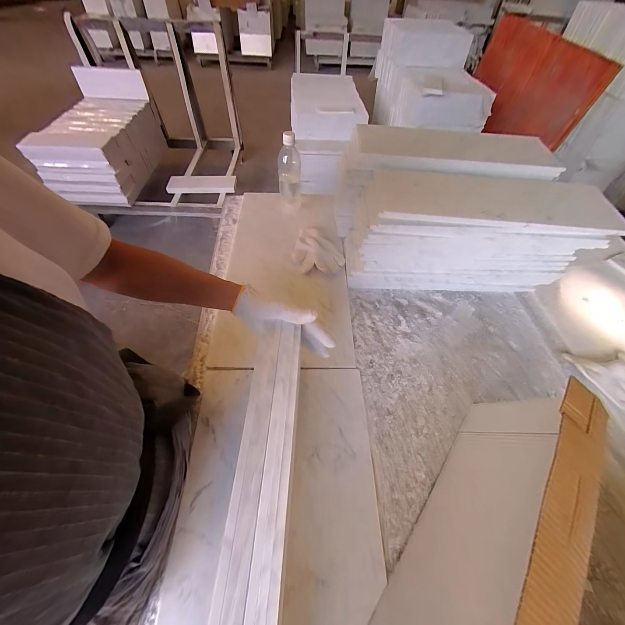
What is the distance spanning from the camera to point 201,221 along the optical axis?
201.8 cm

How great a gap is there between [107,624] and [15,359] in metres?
0.333

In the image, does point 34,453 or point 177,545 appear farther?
point 177,545

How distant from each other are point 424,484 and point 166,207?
2.188 meters

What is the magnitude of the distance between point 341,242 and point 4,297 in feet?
2.291

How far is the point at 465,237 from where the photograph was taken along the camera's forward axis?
20.08 inches

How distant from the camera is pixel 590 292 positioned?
0.676m

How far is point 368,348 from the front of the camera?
58.4 centimetres

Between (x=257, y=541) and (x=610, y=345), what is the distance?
797mm

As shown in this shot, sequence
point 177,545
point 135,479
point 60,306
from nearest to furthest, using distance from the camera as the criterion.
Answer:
point 60,306
point 135,479
point 177,545

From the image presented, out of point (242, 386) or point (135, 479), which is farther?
point (242, 386)

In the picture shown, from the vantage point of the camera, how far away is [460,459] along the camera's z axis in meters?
0.445

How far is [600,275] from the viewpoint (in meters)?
0.711

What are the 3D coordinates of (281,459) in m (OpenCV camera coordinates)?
(-0.037, 0.175, 0.317)

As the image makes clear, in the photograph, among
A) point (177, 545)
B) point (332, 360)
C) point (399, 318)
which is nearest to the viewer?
point (177, 545)

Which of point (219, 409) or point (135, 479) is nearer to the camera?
point (135, 479)

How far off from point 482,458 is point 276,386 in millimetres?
343

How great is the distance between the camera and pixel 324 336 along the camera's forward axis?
432mm

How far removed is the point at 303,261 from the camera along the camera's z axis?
0.699 meters

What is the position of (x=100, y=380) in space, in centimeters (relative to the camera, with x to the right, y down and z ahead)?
(-17.7, 5.7, 22.3)

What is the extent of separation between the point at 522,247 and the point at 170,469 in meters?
0.704

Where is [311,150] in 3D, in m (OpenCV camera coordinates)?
(-0.007, -1.058, 1.750)

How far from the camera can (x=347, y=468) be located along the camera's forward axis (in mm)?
439
